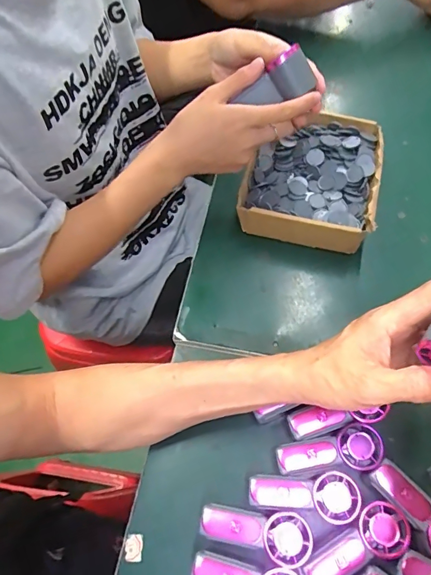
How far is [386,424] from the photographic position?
15.83 inches

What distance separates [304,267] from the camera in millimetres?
491

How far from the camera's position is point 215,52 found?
0.477 m

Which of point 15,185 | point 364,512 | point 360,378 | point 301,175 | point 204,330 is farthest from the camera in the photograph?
point 301,175

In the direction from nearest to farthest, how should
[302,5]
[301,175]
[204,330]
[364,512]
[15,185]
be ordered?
[364,512] → [15,185] → [204,330] → [301,175] → [302,5]

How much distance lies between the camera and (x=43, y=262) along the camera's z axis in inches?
17.52

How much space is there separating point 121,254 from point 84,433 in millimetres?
277

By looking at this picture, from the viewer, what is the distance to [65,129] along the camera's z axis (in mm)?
405

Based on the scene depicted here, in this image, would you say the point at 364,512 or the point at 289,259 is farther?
the point at 289,259

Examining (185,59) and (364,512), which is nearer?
(364,512)

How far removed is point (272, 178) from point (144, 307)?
266mm

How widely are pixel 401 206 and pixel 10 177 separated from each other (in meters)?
0.443

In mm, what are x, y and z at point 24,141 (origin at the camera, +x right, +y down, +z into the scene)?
(-177, -135, 380)

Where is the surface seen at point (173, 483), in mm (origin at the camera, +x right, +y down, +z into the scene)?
(-41, 194, 407)

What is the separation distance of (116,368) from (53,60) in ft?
0.966

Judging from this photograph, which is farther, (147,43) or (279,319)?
(147,43)

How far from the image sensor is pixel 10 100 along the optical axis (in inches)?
13.67

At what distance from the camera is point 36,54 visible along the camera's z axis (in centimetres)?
36.2

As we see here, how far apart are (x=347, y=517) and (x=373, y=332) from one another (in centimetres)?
16.1

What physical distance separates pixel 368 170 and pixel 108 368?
37.4 centimetres

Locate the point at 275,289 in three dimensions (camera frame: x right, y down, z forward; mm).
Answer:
(71, 3, 484)

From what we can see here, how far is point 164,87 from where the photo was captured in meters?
0.555

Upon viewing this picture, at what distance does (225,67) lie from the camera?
481 millimetres
